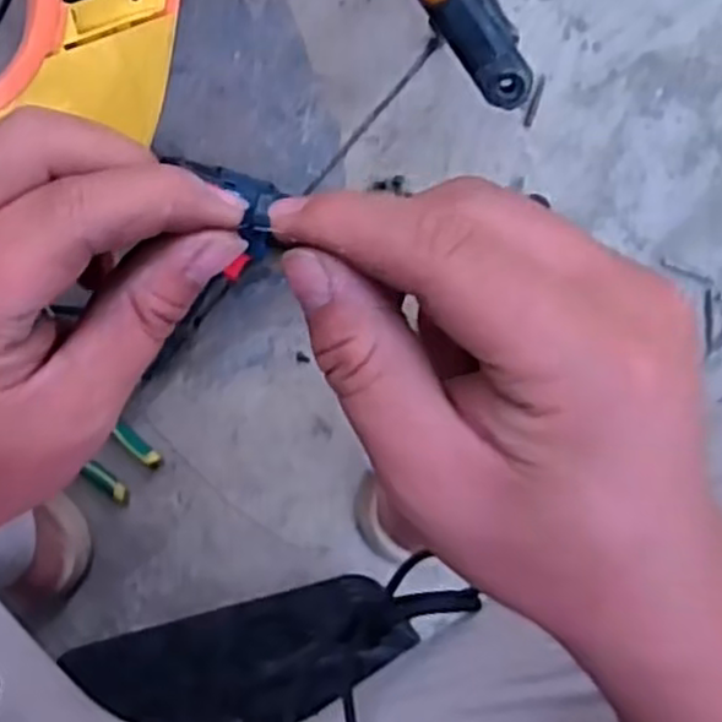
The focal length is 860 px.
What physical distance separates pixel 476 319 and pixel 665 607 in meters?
0.08

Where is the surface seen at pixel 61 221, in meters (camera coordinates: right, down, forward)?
(-0.069, -0.032, 0.187)

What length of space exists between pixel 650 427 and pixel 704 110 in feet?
2.53

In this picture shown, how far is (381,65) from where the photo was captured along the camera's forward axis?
0.80 metres

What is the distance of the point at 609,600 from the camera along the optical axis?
0.22 meters

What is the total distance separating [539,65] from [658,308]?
69.2cm

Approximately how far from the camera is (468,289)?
0.622 ft

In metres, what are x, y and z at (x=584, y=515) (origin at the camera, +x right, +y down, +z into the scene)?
(0.044, 0.031, 0.204)

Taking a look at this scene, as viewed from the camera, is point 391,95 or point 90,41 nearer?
point 90,41

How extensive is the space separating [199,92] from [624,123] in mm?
403

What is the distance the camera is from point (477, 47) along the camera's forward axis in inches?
22.21

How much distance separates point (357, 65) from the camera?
793mm

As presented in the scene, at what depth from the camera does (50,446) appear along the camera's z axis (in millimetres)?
218

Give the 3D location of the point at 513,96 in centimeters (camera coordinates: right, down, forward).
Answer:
(9.6, -17.8, 58.5)

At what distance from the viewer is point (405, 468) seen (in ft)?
0.70

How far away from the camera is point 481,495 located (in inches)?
8.20

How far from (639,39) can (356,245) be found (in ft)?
2.50

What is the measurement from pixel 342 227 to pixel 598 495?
0.08 metres

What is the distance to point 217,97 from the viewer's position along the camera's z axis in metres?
0.77
